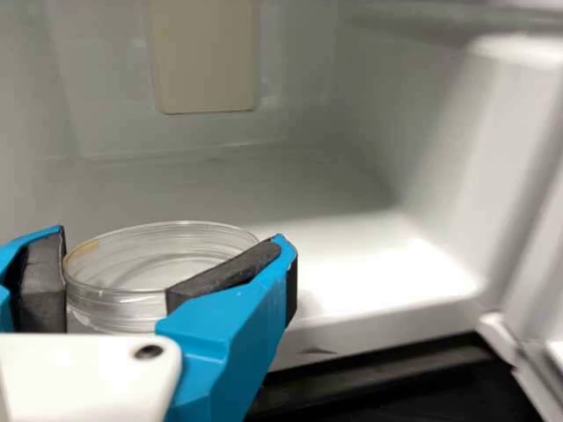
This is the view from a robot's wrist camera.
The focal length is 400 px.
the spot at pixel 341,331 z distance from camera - 25.0 centimetres
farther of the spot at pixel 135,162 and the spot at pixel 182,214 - the spot at pixel 135,162
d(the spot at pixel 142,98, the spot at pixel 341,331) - 31.9 centimetres
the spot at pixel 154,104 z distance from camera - 42.8 centimetres
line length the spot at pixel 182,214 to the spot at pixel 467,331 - 24.9 centimetres
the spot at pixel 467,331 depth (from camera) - 28.0 centimetres
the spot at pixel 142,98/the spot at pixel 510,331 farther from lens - the spot at pixel 142,98
